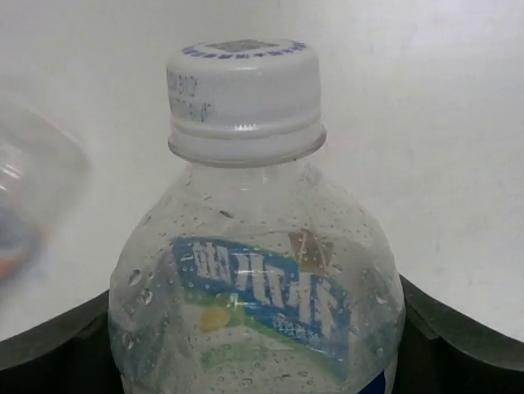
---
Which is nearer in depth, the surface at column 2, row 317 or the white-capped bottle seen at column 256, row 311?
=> The white-capped bottle seen at column 256, row 311, I think.
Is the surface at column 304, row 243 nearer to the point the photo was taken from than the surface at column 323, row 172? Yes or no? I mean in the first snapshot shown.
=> yes
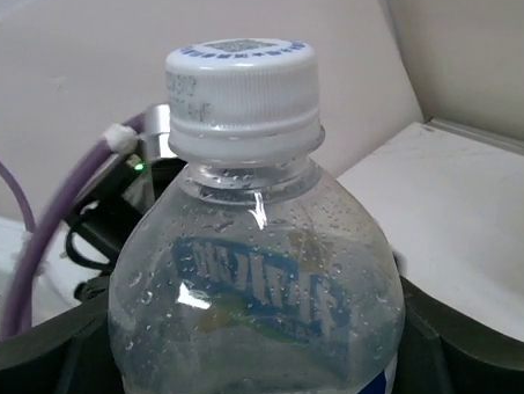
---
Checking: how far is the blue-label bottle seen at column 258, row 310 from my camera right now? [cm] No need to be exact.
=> Around 8 cm.
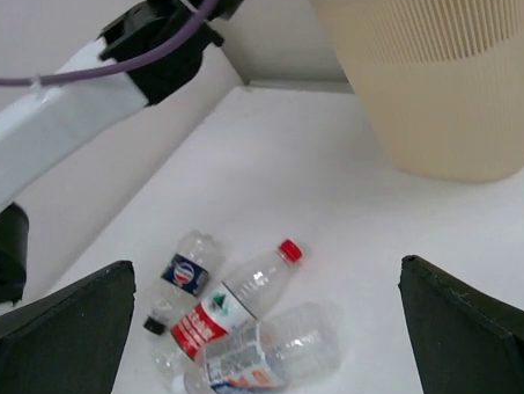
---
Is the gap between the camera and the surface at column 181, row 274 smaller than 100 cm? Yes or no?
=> yes
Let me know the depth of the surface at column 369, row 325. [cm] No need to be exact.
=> Its depth is about 51 cm.
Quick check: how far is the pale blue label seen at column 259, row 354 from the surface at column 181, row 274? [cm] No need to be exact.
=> I get 20 cm.
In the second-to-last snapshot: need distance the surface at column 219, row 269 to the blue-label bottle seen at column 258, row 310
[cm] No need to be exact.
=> Approximately 1 cm.
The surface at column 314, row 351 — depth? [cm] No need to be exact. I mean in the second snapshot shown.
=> I'd say 8 cm.
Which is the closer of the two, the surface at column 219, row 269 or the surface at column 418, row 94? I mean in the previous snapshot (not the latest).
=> The surface at column 219, row 269 sits closer.
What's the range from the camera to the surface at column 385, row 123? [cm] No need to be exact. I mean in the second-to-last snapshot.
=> It's roughly 99 cm from the lens.
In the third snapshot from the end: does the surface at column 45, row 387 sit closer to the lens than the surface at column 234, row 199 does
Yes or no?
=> yes
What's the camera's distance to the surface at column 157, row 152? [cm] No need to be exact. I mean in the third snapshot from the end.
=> About 31 cm from the camera.
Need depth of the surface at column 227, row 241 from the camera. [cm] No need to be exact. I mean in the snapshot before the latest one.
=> Looks like 8 cm.
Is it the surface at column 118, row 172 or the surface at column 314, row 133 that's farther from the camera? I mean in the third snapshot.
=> The more distant is the surface at column 118, row 172.
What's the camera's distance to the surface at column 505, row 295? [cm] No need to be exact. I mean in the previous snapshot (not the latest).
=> 57 cm or so.
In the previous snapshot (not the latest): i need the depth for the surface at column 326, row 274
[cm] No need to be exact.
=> I'd say 8 cm.
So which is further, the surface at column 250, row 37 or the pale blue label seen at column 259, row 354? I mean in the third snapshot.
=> The more distant is the surface at column 250, row 37.
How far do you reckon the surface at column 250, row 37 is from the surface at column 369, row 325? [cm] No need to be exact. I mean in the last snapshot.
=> About 69 cm.
